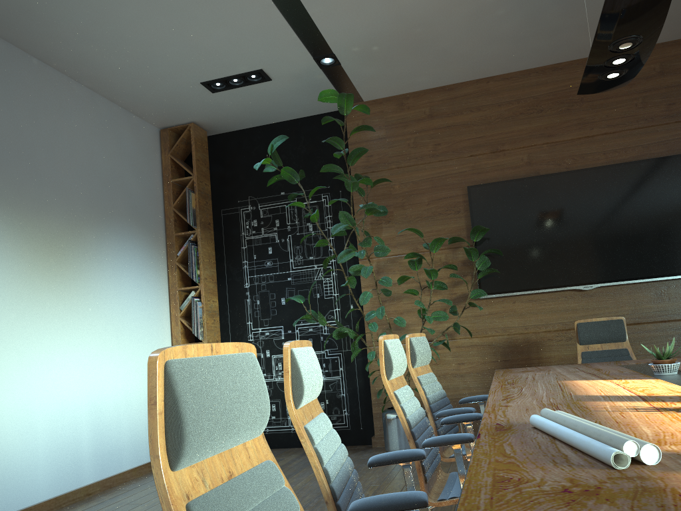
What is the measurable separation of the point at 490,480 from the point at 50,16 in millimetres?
4705

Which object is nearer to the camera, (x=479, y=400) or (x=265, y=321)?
(x=479, y=400)

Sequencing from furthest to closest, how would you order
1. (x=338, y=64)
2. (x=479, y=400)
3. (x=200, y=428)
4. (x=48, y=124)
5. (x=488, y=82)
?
1. (x=488, y=82)
2. (x=338, y=64)
3. (x=48, y=124)
4. (x=479, y=400)
5. (x=200, y=428)

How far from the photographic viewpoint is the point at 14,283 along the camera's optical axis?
177 inches

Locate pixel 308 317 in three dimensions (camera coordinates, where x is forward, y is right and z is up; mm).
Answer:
(5954, -326, -353)

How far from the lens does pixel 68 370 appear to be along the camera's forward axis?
495cm

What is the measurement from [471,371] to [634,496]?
5043 millimetres

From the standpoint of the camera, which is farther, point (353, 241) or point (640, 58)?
point (353, 241)

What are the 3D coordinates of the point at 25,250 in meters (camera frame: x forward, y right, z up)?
(4.64, -2.48, 0.25)

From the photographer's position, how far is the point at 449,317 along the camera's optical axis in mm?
6051

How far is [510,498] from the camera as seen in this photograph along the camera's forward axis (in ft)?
3.47

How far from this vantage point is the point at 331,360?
6463 millimetres

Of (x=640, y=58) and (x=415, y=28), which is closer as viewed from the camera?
(x=640, y=58)

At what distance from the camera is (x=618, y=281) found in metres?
5.58

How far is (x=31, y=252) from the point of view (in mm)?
4697

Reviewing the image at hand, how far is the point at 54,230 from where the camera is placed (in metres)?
4.96

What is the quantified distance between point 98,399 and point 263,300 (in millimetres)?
2132

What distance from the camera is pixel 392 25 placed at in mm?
4961

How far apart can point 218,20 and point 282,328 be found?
3278 mm

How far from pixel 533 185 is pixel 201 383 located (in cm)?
539

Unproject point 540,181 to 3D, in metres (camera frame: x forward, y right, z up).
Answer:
(5.84, 1.98, 1.00)

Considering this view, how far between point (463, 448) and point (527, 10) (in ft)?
11.9

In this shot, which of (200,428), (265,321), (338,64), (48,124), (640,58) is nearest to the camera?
(200,428)
